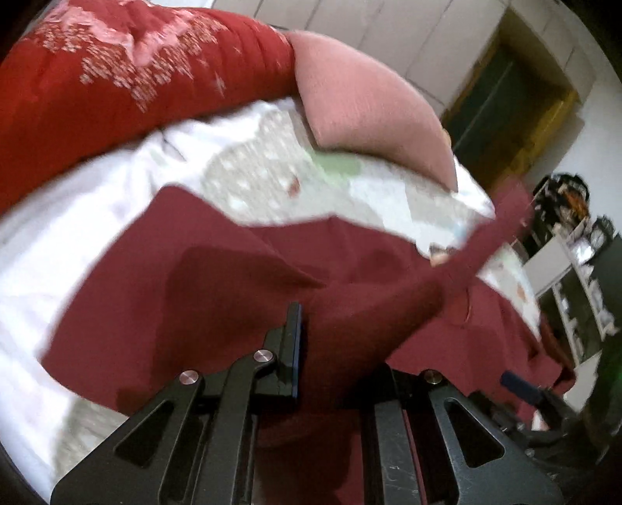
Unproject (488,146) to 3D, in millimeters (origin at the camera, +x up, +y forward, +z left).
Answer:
(1283, 2047, -2167)

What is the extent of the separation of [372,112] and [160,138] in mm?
286

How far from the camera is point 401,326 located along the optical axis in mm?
83

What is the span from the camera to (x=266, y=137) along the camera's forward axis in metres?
0.296

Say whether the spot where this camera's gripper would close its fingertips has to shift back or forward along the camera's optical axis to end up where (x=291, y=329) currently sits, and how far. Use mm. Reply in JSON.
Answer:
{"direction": "back", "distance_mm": 36}

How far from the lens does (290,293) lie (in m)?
0.142

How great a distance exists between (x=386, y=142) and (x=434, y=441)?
0.378m

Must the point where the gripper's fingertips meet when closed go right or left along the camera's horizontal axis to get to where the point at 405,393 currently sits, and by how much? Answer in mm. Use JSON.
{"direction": "right", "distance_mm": 36}

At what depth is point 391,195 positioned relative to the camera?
0.327 m

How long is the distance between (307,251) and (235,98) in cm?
29.6

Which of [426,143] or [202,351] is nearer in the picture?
[202,351]

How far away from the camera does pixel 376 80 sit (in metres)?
0.309

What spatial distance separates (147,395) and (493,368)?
315 millimetres

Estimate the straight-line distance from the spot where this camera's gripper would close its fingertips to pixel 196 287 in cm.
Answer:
6.8

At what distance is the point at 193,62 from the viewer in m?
0.200

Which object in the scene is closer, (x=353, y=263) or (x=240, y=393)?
(x=240, y=393)

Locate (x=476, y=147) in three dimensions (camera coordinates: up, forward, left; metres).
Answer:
(1.343, 2.242, -2.125)

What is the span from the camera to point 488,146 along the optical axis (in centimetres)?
204.7

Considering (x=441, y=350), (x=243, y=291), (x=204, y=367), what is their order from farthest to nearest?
1. (x=441, y=350)
2. (x=243, y=291)
3. (x=204, y=367)

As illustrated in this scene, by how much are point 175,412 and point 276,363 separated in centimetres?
4.0

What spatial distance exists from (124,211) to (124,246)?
0.125ft

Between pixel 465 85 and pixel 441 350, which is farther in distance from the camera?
pixel 465 85

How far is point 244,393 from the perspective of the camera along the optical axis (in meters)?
0.061

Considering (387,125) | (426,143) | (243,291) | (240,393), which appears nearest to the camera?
(240,393)

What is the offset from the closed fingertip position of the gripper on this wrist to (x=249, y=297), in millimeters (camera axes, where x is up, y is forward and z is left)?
(10, 2, 33)

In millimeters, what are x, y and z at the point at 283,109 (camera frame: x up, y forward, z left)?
(257, 371, 42)

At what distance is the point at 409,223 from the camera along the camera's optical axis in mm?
308
